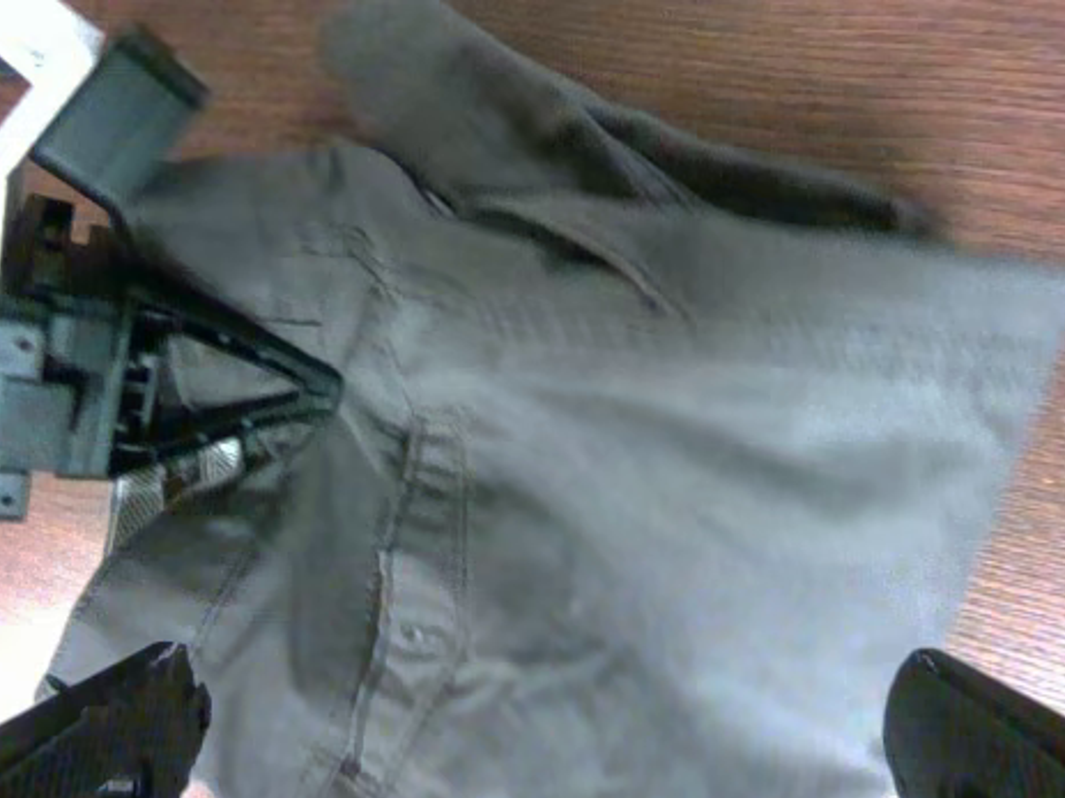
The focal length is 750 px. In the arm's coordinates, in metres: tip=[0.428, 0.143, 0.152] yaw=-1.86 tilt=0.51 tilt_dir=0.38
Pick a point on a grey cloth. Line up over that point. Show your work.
Grey cloth: pixel (557, 599)
Spot straight below the gripper: (703, 503)
Offset right in the image ≈ -0.051 m
Offset up in the image ≈ -0.037 m
Image right, in the arm's axes = (cos(yaw), sin(yaw)) = (cos(-1.86), sin(-1.86)) = (-0.285, -0.958)
Image up, in the arm's axes = (-sin(yaw), cos(yaw)) = (0.958, -0.285)
Move = offset right × image right + offset up × image up = -0.051 × (-0.285, -0.958) + (-0.037) × (0.958, -0.285) = (-0.021, 0.059) m
New position = tip + move = (0.428, 0.143) + (-0.021, 0.059) = (0.407, 0.202) m
Distance to move = √((-0.021)² + 0.059²) = 0.063 m
Lined up already (within 0.02 m)? 0.063 ≥ 0.02, so no
